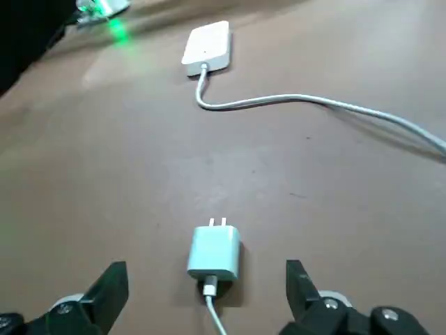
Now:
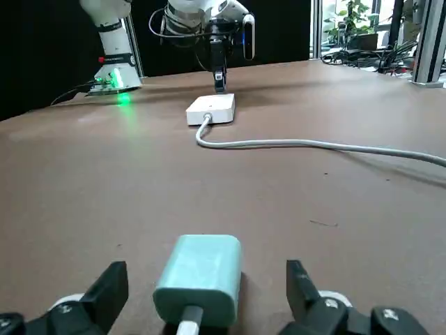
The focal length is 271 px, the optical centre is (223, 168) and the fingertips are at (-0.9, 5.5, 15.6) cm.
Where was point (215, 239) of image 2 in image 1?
[220, 231]
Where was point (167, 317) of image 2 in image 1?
[197, 279]
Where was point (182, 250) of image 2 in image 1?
[198, 240]
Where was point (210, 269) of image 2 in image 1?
[219, 256]
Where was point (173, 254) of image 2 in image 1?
[193, 244]
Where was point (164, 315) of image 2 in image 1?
[195, 278]
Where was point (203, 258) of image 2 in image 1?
[214, 247]
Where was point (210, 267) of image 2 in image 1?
[219, 254]
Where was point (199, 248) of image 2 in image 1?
[210, 239]
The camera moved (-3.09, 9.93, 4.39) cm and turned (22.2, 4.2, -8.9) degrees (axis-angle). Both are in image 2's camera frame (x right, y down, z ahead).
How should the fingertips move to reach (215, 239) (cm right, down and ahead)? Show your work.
Same point in image 1: (220, 231)
Lens distortion: small
With the camera's turn undone = (220, 231) rotated by (-22.2, -4.2, 8.9) degrees = (176, 357)
Shift in y = 357 - 239 = 118 px
Pixels from centre = 357 - 168 = 189 px
Depth = (focal length · move down - pixels from centre · move ahead) / shift = (271 · 9.93 - 189 · 4.39) / 118 = (2691.03 - 829.71) / 118 = 1861.32 / 118 = 15.8 cm
Right of the camera = (x - centre x) · depth / focal length = (215 - 223) · 15.8 / 271 = -0.5 cm
Down from the camera = (y - centre y) · depth / focal length = (239 - 168) · 15.8 / 271 = 4.1 cm
Offset = (right, down, depth) - fingertips = (-0.5, 4.1, 15.8) - (-0.9, 5.5, 15.6) = (0.4, -1.4, 0.2) cm
Between the fingers? maybe
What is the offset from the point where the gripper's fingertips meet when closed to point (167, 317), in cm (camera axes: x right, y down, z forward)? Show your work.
Same point in image 1: (197, 279)
Lens distortion: small
With the camera's turn undone = (197, 279) rotated by (-22.2, -4.2, 8.9) degrees = (134, 427)
Shift in y = 427 - 317 = 110 px
Pixels from centre = 427 - 168 = 259 px
Depth = (focal length · move down - pixels from centre · move ahead) / shift = (271 · 9.93 - 259 · 4.39) / 110 = (2691.03 - 1137.01) / 110 = 1554.02 / 110 = 14.1 cm
Right of the camera = (x - centre x) · depth / focal length = (167 - 223) · 14.1 / 271 = -2.9 cm
Down from the camera = (y - centre y) · depth / focal length = (317 - 168) · 14.1 / 271 = 7.8 cm
Offset = (right, down, depth) - fingertips = (-2.9, 7.8, 14.1) - (-0.9, 5.5, 15.6) = (-2.0, 2.3, -1.5) cm
Between the fingers? no
